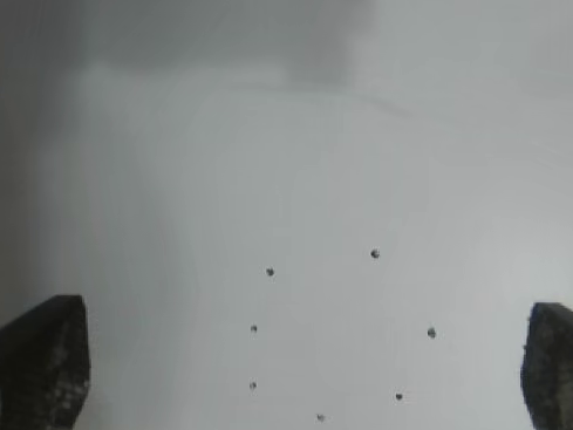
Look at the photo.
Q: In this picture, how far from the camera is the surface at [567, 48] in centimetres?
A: 23.6 centimeters
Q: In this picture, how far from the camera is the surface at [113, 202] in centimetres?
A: 26.7 centimeters
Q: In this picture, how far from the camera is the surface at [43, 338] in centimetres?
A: 10.4 centimeters
